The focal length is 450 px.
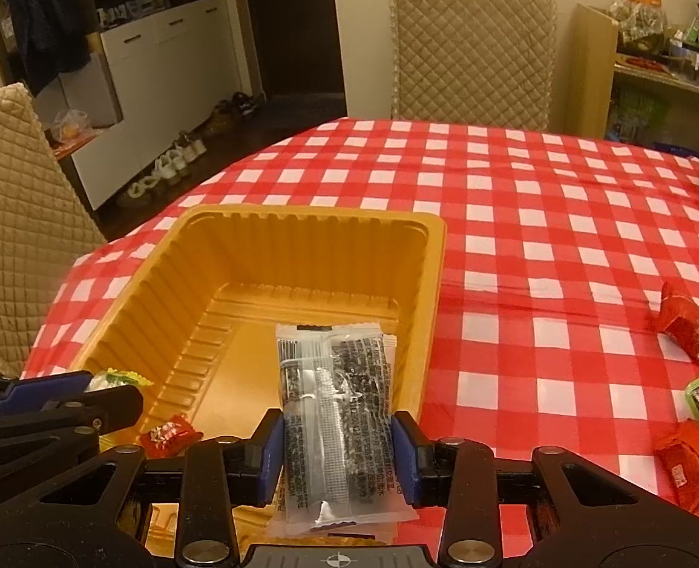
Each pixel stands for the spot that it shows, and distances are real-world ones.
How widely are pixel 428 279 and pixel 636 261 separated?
9.74 inches

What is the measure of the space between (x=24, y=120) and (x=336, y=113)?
7.467 feet

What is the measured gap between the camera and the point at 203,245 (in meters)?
0.361

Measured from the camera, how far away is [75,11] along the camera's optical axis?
5.089 ft

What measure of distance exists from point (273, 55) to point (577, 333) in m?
3.240

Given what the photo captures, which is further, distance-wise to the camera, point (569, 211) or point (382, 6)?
point (382, 6)

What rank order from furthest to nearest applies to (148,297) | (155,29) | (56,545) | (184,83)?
(184,83), (155,29), (148,297), (56,545)

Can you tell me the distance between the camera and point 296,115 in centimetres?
282.1

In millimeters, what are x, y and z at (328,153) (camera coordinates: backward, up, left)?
(-565, 167, 26)

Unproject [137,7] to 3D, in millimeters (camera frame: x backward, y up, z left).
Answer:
(-2017, 1602, 1187)

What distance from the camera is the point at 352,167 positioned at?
0.526 meters

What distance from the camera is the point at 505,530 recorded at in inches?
8.14

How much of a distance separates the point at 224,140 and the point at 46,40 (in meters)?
1.314

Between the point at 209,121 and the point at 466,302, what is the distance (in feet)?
8.980

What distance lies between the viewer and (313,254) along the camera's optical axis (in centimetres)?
35.3

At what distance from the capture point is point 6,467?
82 millimetres

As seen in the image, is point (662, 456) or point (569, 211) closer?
point (662, 456)

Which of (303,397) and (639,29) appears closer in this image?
(303,397)

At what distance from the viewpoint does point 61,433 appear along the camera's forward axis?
11.8cm

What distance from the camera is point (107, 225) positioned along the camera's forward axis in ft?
6.484

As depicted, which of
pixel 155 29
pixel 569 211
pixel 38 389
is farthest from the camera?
pixel 155 29

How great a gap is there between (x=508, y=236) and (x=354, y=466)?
332 millimetres

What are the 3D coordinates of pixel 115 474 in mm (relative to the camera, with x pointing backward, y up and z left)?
(-73, -36, 45)
